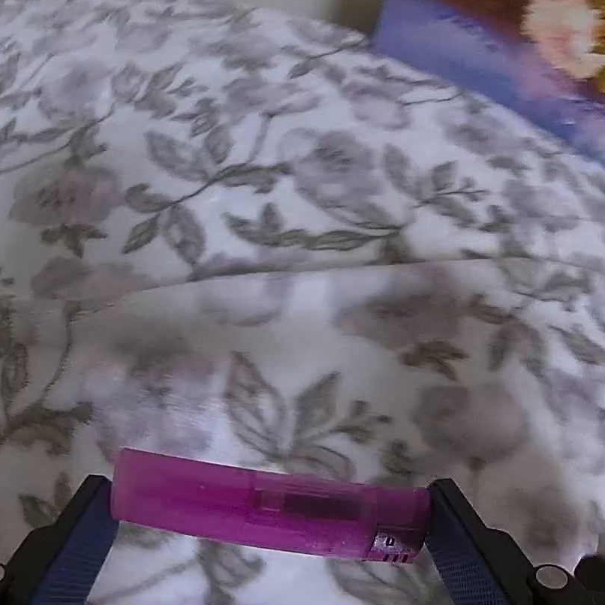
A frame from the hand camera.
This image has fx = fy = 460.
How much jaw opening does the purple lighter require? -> Roughly 1.8 cm
